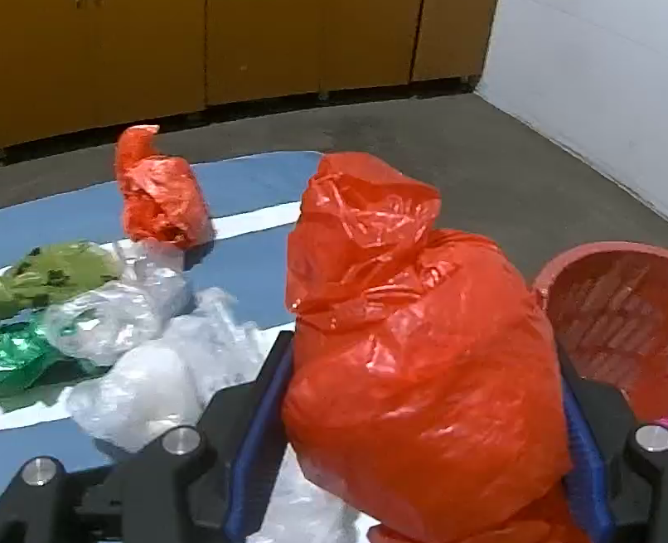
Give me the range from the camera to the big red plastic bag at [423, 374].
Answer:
It's 91mm away.
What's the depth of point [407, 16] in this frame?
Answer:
The camera is 1703mm from point [407, 16].
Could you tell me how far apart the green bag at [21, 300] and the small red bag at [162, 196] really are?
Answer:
130mm
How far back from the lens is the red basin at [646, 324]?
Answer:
About 460mm from the camera.
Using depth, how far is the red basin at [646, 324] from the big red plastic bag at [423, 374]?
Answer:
Looks like 483mm.
